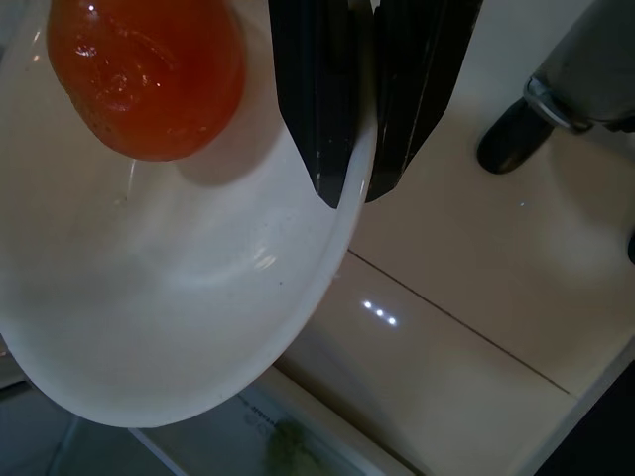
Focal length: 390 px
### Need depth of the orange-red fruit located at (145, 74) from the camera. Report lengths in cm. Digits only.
10.7

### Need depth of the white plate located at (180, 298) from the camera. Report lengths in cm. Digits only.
14.4

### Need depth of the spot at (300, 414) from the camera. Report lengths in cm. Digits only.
56.5

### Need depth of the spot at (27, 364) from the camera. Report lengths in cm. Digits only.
11.9

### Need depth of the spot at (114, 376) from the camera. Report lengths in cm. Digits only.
11.6

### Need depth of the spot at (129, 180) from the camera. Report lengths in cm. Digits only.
16.5

